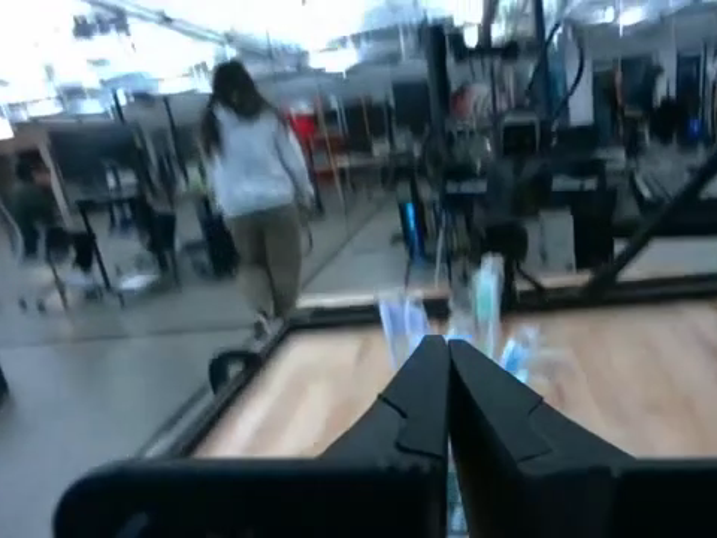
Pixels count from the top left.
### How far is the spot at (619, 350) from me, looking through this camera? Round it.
56cm

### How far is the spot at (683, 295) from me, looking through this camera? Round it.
66cm

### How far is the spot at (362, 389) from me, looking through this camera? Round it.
58cm

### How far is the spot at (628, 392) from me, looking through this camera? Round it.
48cm

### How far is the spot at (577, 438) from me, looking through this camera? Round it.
6cm

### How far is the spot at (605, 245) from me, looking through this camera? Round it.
93cm

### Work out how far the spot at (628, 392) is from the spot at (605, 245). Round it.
52cm

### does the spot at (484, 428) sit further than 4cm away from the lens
Yes

